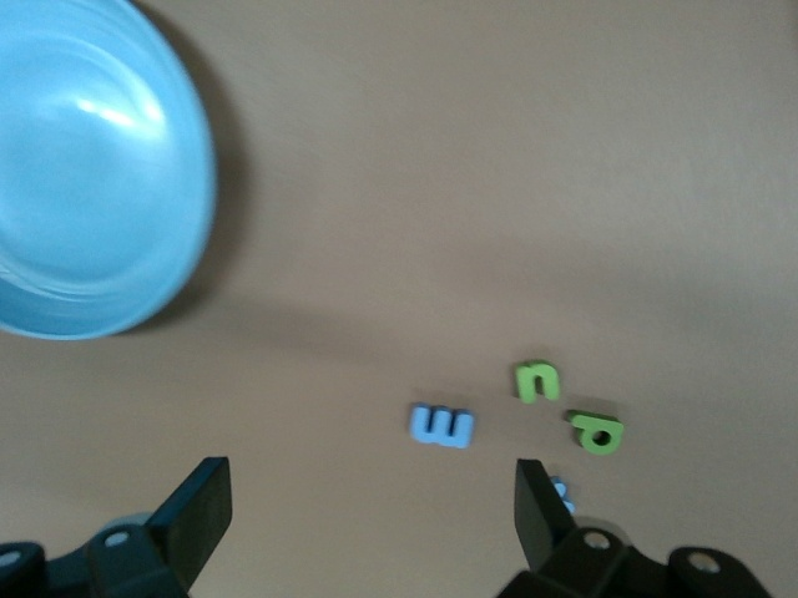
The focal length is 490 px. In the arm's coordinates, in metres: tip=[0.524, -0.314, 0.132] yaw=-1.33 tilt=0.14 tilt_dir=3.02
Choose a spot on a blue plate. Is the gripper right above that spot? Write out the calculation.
Blue plate: at (109, 173)
Where the gripper would land: (397, 355)
Offset right in the image: about -0.163 m
Offset up in the image: about 0.113 m
Image right, in the arm's axes = (cos(yaw), sin(yaw)) = (cos(-1.33), sin(-1.33)) = (0.238, -0.971)
Image up, in the arm's axes = (-sin(yaw), cos(yaw)) = (0.971, 0.238)
Move = offset right * image right + offset up * image up = -0.163 * (0.238, -0.971) + 0.113 * (0.971, 0.238) = (0.071, 0.185) m
New position = tip + move = (0.524, -0.314) + (0.071, 0.185) = (0.595, -0.129) m
Distance to move = sqrt(0.071^2 + 0.185^2) = 0.198 m
Lined up (within 0.02 m)? 0.198 >= 0.02, so no
